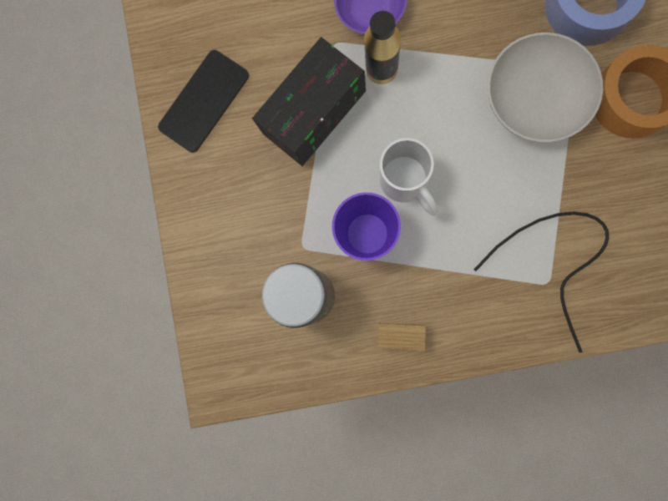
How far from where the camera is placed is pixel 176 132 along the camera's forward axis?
0.81m

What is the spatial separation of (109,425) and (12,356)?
0.36 metres

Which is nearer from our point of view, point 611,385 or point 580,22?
point 580,22

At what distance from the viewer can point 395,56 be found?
0.72 metres

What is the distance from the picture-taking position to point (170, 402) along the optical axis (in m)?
1.65

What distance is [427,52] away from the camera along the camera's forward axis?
2.626 feet

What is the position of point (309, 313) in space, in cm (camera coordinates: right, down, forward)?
(-2.8, 7.1, 64.2)

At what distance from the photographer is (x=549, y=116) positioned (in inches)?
30.51

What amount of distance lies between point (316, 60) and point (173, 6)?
26.0 cm

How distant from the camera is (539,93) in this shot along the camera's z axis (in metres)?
0.78

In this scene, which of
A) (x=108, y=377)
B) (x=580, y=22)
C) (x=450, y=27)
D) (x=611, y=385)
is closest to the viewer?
(x=580, y=22)

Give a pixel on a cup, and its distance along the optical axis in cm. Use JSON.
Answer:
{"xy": [366, 226], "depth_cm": 78.2}

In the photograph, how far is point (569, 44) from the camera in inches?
29.51

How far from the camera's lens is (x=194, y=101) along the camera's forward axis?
81.2cm

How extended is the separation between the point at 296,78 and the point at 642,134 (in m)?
0.46

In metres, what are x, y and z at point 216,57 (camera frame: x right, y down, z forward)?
(-0.167, -0.275, 0.815)

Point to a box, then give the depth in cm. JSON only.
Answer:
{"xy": [311, 101], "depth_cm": 73.0}

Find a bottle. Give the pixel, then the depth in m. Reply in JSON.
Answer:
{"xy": [382, 48], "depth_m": 0.696}

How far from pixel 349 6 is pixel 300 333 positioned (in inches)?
18.23

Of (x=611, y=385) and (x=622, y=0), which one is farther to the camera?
(x=611, y=385)

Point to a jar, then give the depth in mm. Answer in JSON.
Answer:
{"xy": [297, 295], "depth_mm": 645}
